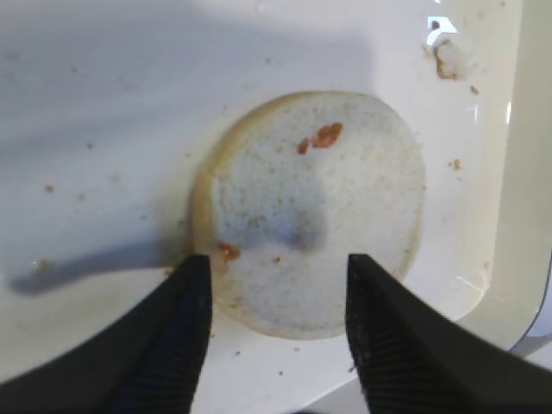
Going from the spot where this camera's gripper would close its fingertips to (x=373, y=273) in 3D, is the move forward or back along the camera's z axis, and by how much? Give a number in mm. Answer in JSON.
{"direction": "back", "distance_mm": 19}

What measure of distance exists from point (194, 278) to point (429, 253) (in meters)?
0.136

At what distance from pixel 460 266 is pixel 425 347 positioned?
6.29 inches

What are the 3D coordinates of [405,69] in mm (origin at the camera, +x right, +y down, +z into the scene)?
(47, -43, 156)

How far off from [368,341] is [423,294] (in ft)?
0.407

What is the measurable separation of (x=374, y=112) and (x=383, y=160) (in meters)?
0.020

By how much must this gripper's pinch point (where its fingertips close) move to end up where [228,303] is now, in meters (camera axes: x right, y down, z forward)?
(-0.018, 0.014, 0.032)

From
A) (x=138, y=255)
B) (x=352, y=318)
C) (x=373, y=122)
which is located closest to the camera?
(x=352, y=318)

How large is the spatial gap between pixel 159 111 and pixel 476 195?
0.154 meters

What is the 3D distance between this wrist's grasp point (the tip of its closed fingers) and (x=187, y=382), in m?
0.037

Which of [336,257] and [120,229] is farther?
[336,257]

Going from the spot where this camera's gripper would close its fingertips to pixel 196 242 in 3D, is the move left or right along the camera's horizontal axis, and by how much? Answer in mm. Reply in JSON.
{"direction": "left", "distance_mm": 28}

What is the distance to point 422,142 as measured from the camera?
17.2cm

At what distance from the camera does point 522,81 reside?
0.184 meters

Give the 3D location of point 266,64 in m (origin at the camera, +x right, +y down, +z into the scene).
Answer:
(-0.003, -0.038, 0.130)

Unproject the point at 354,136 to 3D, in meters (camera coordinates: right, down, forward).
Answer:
(0.028, -0.018, 0.152)

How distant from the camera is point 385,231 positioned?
17.7 cm

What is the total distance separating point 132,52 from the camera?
0.112 metres

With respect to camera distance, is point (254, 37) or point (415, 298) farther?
point (254, 37)

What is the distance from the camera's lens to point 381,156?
0.161 m

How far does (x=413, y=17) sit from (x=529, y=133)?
0.085m

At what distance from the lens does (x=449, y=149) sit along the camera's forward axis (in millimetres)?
181

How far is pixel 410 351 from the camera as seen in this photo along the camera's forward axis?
7.2 cm

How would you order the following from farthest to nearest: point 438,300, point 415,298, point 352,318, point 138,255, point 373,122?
point 438,300 → point 373,122 → point 138,255 → point 352,318 → point 415,298

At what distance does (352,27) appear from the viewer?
139mm

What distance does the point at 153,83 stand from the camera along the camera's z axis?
117 mm

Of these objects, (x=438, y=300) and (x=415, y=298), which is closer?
(x=415, y=298)
